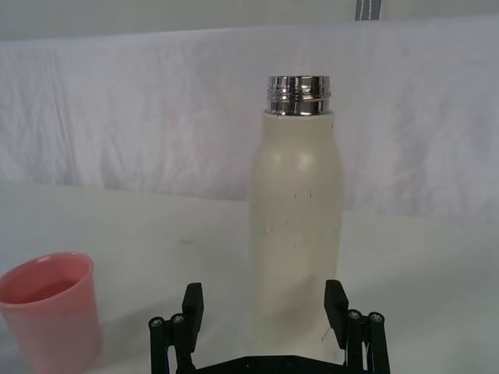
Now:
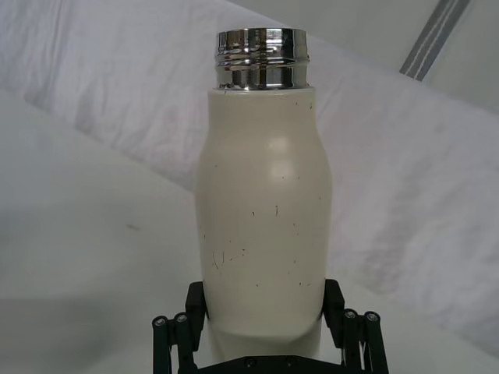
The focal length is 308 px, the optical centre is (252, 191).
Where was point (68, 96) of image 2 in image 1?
[89, 166]
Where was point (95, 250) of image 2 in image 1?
[166, 266]
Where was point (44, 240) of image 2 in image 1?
[126, 273]
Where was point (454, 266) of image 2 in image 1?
[473, 163]
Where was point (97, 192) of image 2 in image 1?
[147, 227]
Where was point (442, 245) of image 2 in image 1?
[454, 149]
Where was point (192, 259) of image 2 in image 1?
[243, 245]
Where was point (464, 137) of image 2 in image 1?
[429, 49]
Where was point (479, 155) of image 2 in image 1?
[449, 58]
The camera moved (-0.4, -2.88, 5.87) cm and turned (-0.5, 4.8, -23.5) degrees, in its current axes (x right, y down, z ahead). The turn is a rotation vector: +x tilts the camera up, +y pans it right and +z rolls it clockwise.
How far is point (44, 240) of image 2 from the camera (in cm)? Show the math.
In image 1: (126, 273)
Lens distortion: small
Without the rotation = (126, 273) rotated by (0.5, -4.8, 23.5) degrees = (73, 209)
Shift in y = 209 - 240 = -31 px
Pixels from centre = 209 - 191 = 18 px
Depth = (focal length × move down - pixels from centre × move ahead) / shift = (308 × (-2.88) - 18 × 5.87) / (-31) = (-887.04 - 105.66) / (-31) = -992.7 / (-31) = 32.0 cm
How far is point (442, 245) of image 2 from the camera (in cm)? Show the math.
In image 1: (454, 149)
Lens distortion: small
Without the rotation = (454, 149) rotated by (0.5, -4.8, 23.5) degrees = (420, 223)
Shift in x = 420 - 442 = -22 px
Pixels from centre = 420 - 252 = 168 px
Depth = (focal length × move right - pixels from centre × move ahead) / shift = (308 × (-0.4) - 168 × 5.87) / (-22) = (-123.2 - 986.16) / (-22) = -1109.36 / (-22) = 50.4 cm
